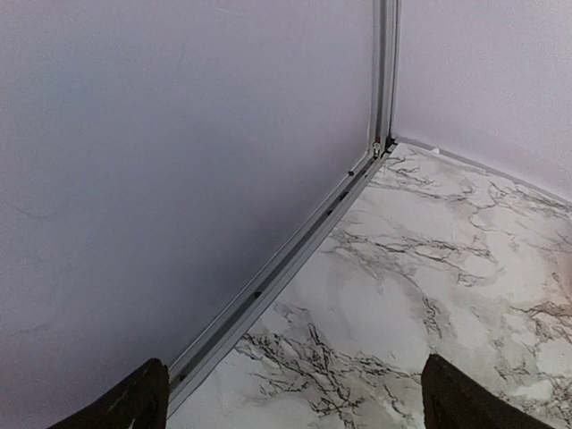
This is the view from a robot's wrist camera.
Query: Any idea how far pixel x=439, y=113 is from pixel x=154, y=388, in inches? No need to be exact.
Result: ~19 in.
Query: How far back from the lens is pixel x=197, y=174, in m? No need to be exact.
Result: ~0.22 m.
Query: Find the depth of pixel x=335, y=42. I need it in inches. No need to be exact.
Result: ~12 in.
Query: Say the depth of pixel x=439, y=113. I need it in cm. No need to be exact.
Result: ~40 cm.
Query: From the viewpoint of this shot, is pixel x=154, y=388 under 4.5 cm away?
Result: No.
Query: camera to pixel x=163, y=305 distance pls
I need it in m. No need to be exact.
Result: ~0.23 m.
